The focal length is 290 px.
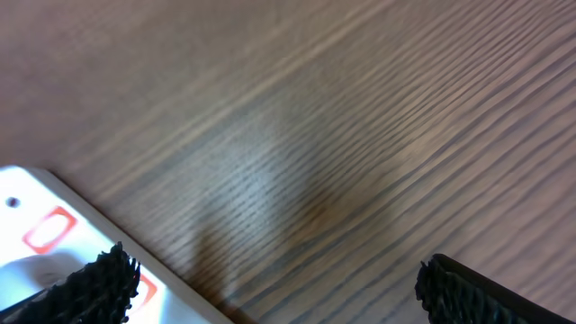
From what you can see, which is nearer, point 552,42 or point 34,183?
point 34,183

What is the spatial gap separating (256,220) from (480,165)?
0.444 feet

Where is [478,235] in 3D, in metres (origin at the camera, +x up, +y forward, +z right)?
(-0.043, 0.165, 0.110)

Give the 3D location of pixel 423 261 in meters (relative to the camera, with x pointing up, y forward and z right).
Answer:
(-0.056, 0.161, 0.076)

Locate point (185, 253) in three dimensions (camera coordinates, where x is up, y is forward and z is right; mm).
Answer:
(-53, 166, -57)

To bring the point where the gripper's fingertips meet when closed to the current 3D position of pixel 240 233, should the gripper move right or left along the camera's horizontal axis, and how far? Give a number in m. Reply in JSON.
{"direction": "left", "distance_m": 0.026}

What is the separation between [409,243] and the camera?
165mm

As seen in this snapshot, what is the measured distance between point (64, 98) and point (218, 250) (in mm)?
136

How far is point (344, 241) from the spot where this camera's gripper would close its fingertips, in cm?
7.9

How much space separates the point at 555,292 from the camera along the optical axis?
160mm

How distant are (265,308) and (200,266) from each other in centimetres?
4.3

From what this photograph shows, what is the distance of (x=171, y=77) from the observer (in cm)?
18.3

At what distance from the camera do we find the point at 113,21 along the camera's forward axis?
0.19 metres

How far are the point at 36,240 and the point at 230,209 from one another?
9.6 centimetres

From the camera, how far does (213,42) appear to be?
0.610 feet

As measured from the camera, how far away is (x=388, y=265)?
0.16m

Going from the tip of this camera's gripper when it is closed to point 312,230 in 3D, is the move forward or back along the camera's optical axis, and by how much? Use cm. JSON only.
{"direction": "forward", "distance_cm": 7.2}

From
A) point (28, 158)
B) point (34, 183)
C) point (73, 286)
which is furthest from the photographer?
point (28, 158)

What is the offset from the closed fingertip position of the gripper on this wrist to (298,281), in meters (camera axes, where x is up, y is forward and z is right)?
(-0.032, 0.068, 0.007)

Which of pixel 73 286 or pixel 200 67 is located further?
pixel 200 67

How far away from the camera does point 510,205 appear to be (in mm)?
168

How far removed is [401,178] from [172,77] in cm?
15.3

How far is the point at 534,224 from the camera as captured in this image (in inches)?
6.54

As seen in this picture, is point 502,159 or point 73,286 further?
point 502,159

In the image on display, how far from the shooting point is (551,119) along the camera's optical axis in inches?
6.89

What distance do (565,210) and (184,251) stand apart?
0.22 metres

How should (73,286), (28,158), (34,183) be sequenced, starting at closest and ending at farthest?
(73,286)
(34,183)
(28,158)
